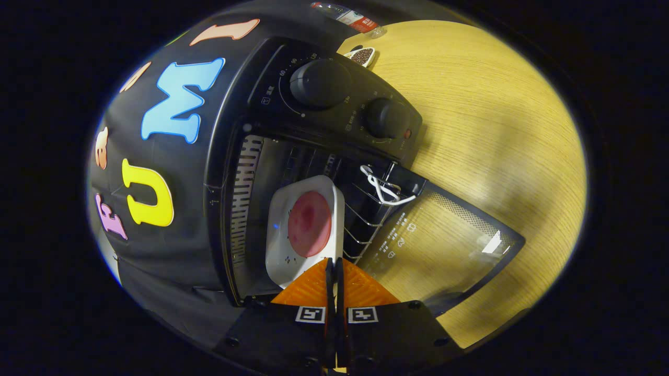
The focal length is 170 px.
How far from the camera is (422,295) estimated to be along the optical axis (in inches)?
5.38

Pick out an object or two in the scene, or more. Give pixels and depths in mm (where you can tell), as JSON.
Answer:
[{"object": "large knob", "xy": [320, 82], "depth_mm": 76}, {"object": "white plate", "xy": [280, 240]}, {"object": "wooden table", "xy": [496, 130]}, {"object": "toaster oven", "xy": [314, 156]}, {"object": "wire rack", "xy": [366, 219]}, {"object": "small knob", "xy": [385, 117], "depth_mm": 109}]

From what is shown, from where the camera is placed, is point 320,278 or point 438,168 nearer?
point 320,278

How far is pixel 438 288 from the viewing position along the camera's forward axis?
4.90 inches

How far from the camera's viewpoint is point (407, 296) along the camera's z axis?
5.97 inches

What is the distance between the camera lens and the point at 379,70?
0.25m

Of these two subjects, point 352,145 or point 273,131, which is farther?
point 352,145

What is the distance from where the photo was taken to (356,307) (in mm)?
63

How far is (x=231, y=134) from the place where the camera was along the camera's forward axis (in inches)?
3.07

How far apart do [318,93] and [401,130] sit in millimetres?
76

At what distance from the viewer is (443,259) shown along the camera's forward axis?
0.441ft

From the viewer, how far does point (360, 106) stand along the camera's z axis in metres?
0.11

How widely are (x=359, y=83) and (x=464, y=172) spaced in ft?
0.45

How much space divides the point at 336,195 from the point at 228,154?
9.4cm

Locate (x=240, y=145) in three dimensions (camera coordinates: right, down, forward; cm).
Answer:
(-6.1, -3.2, 8.7)

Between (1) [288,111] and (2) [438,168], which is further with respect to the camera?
(2) [438,168]

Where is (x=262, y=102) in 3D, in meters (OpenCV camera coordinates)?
(-0.044, -0.059, 0.077)

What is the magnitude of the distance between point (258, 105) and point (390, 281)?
246 millimetres
